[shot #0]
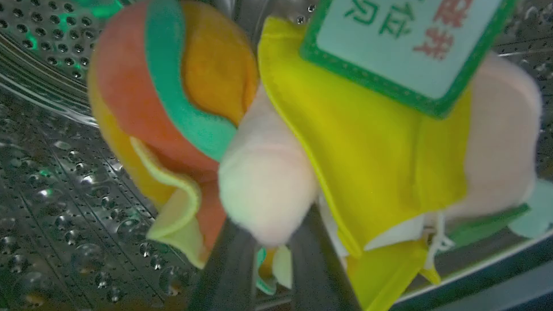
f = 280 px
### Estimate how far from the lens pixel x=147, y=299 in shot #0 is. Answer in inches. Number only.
6.6

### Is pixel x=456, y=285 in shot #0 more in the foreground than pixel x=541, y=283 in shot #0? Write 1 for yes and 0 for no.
0

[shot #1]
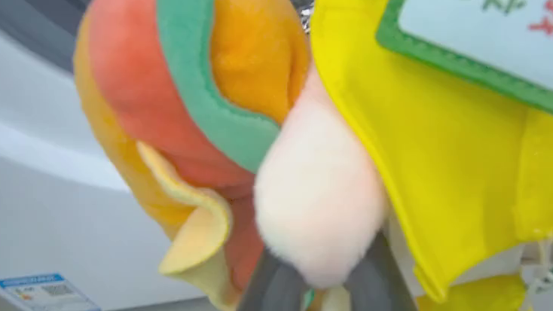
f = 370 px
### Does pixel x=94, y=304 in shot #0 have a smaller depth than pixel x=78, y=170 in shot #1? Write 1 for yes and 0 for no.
1

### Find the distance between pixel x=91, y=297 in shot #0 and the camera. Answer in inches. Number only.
6.0

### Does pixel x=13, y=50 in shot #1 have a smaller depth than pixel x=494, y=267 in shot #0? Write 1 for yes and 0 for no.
0

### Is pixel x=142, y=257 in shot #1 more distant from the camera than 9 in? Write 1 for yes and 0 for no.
1

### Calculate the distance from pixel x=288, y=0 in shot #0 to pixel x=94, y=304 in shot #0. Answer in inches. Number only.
12.8

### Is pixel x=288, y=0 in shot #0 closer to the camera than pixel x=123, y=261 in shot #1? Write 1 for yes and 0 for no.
1

